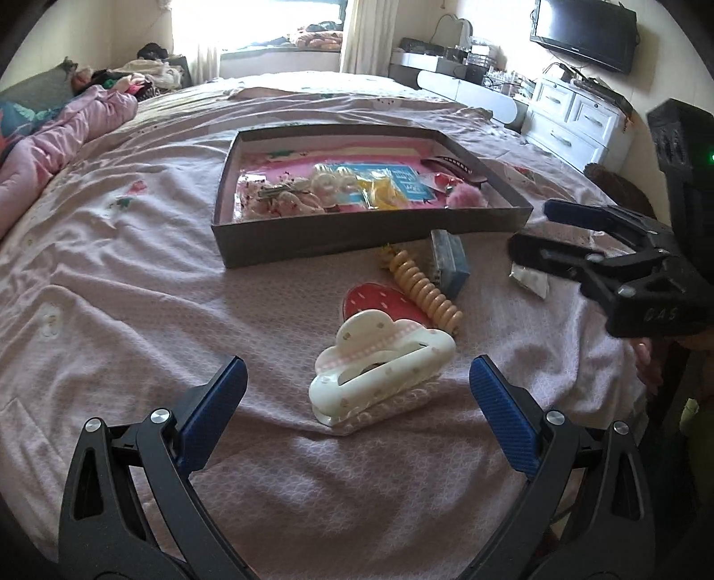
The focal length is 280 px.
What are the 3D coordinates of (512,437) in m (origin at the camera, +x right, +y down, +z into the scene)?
(0.050, 0.049, 0.068)

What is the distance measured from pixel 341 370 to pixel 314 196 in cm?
15.4

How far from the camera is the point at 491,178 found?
0.970 feet

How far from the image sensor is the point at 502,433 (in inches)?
2.96

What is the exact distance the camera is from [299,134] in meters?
0.331

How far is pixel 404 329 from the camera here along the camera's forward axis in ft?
0.451

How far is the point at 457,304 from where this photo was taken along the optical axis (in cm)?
18.3

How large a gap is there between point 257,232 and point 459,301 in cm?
14.8

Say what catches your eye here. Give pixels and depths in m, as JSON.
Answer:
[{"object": "wrinkled pink bedspread", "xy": [134, 277], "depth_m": 0.161}, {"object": "shallow cardboard tray", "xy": [357, 237], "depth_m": 0.204}]

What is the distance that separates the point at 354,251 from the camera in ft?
0.690

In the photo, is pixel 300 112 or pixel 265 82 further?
pixel 265 82

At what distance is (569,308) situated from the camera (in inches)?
7.46

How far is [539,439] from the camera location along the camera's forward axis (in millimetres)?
58

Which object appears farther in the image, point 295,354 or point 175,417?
point 295,354

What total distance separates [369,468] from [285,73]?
1780 millimetres

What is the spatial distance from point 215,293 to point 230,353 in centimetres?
5.1

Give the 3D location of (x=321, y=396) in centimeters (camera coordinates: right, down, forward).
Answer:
(-1.4, 4.7, 10.8)

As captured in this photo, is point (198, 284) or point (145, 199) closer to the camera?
point (198, 284)
